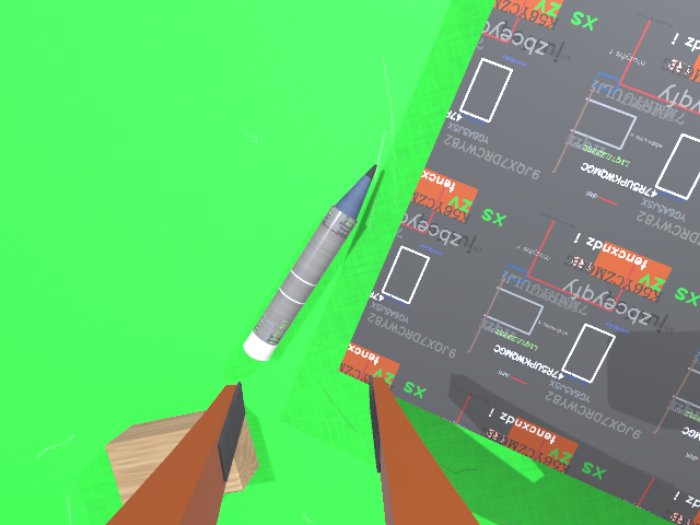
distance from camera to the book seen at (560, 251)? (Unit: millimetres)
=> Its depth is about 151 mm.
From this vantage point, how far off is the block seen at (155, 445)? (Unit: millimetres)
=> 185 mm.
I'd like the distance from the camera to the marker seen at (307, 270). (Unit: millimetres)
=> Somewhere near 178 mm.
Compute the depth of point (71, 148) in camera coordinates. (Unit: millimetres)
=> Roughly 199 mm.
